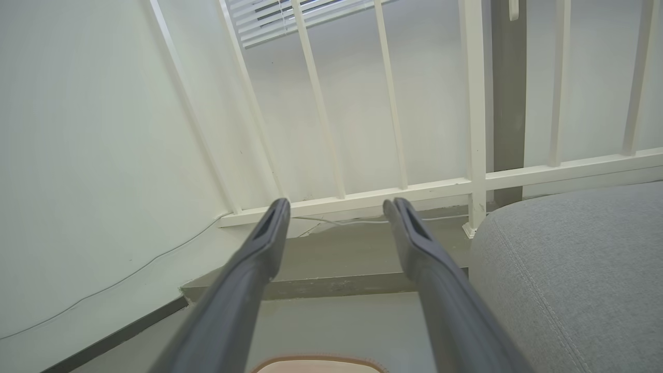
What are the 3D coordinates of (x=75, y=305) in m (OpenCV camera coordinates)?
(-0.767, 0.361, 0.713)

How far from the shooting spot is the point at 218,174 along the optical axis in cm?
87.1

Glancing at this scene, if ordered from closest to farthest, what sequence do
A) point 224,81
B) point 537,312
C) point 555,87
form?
point 537,312 < point 555,87 < point 224,81

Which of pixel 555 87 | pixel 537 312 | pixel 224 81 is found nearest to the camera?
pixel 537 312

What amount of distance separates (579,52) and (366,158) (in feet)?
2.31

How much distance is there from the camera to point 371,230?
0.95 m

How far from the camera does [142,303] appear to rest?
822mm

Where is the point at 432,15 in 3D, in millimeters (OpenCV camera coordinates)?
(327, -549, 798)

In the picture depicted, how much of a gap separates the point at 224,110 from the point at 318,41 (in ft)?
1.34

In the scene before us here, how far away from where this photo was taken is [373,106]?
934 millimetres

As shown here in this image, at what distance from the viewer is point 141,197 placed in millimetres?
767

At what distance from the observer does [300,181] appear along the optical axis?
1.09m

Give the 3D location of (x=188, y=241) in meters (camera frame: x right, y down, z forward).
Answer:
(-0.496, 0.195, 0.872)

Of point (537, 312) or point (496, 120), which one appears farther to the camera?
point (496, 120)

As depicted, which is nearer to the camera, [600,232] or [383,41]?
[600,232]

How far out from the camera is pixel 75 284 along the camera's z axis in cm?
70.5

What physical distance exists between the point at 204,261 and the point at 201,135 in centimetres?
45.4

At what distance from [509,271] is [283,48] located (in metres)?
0.93

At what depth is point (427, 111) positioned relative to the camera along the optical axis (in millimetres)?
913

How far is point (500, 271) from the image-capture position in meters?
0.37

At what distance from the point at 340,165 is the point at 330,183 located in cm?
9.6

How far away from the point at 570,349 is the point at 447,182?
0.56 meters

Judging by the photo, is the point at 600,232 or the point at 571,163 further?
the point at 571,163
